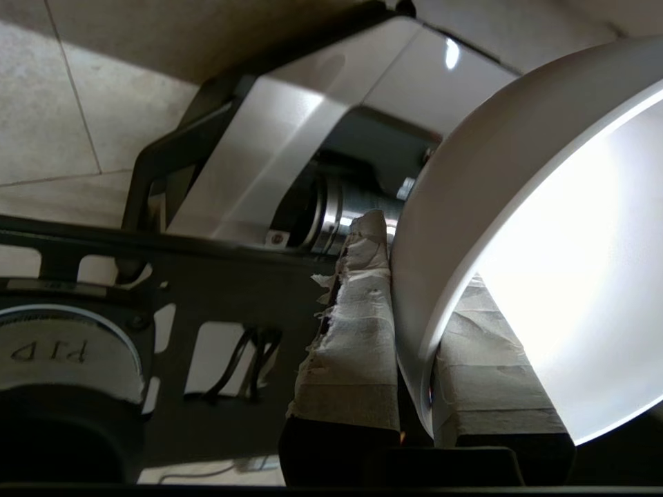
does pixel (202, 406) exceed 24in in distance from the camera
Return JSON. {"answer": false}
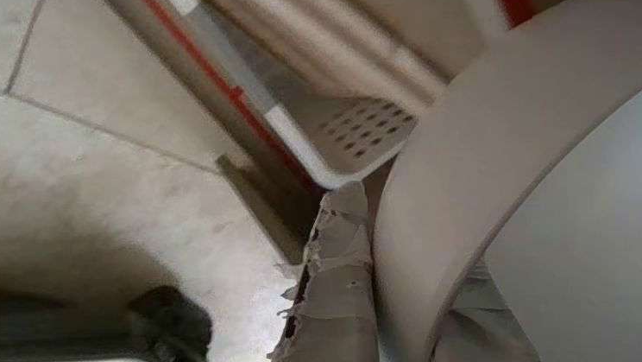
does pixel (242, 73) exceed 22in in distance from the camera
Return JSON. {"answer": false}
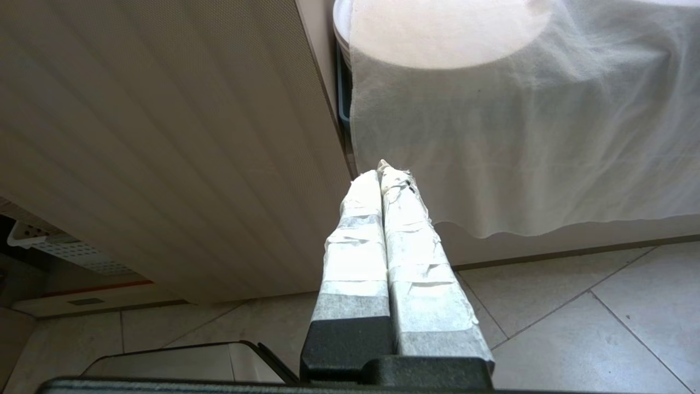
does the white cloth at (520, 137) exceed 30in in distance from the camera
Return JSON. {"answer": false}
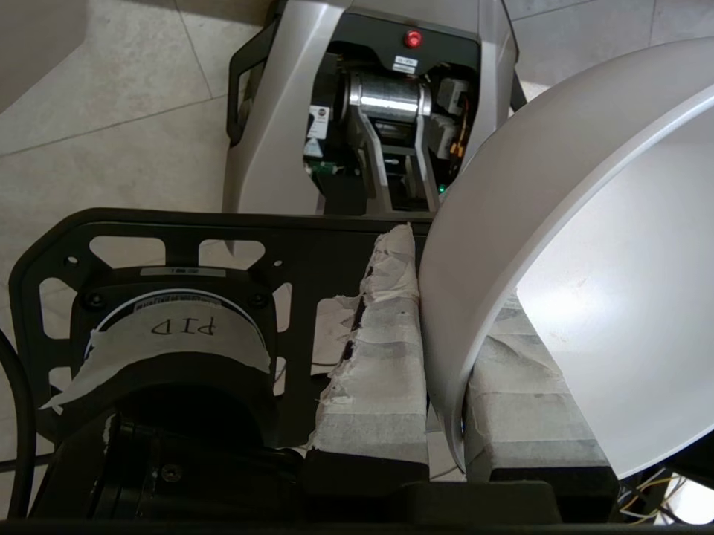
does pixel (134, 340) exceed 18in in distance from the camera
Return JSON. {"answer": false}
